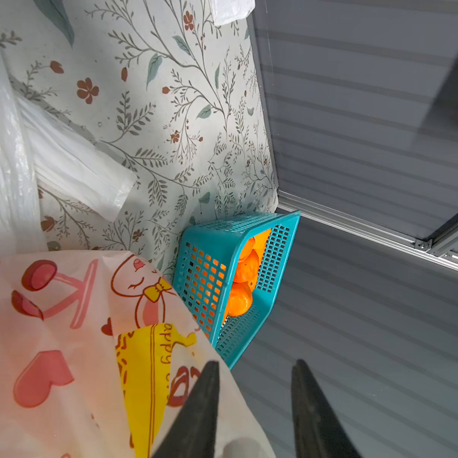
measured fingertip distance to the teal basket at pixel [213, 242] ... 244 mm
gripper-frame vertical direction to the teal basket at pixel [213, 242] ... down
